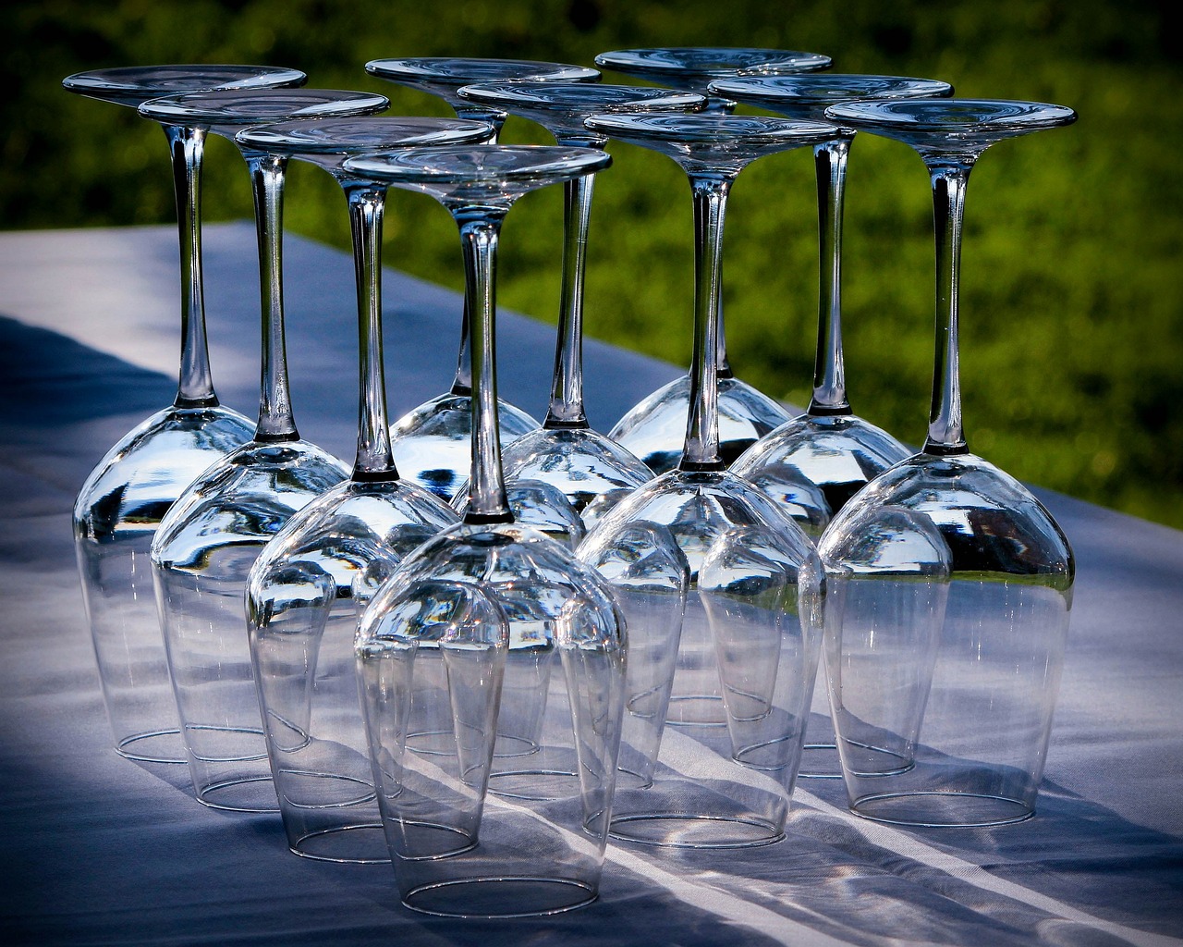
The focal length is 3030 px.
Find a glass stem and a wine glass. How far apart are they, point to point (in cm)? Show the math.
Glass stem: pixel (482, 363), depth ≈ 85.5 cm
Wine glass: pixel (506, 660), depth ≈ 87.2 cm
Offset across the image ≈ 8.5 cm
Depth offset = 87.2 - 85.5 = 1.7 cm
Straight-line distance = √(offset across the image² + depth offset²) = √(8.5² + 1.7²) = 8.7 cm
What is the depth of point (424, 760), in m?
0.865
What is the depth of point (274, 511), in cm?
98.6
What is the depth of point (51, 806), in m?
0.933
